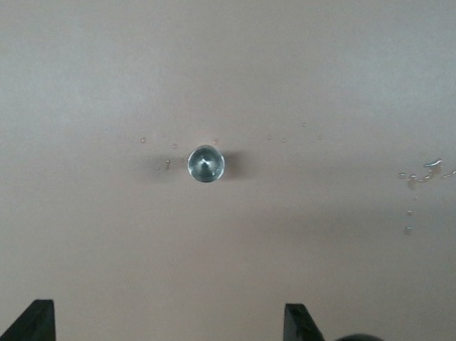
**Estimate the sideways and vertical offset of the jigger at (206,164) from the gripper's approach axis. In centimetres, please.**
2.6 cm right / 4.5 cm up.

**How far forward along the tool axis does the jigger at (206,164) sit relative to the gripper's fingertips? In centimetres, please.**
Approximately 36.0 cm.

